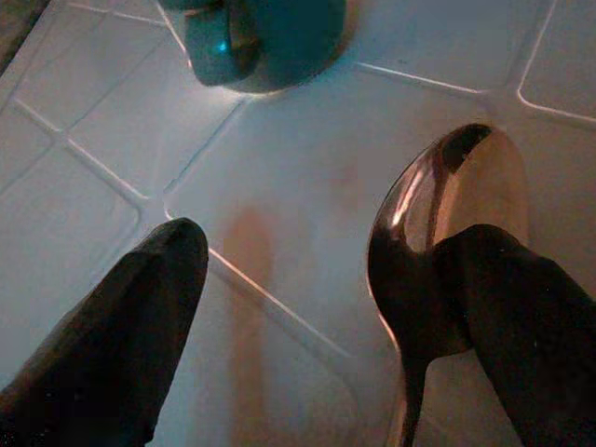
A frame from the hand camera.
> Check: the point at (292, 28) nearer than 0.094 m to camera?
nope
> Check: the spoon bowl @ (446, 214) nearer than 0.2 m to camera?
yep
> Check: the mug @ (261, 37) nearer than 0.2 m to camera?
yep
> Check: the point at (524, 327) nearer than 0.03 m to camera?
nope
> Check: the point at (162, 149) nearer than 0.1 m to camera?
nope
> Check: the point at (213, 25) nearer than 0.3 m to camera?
yep
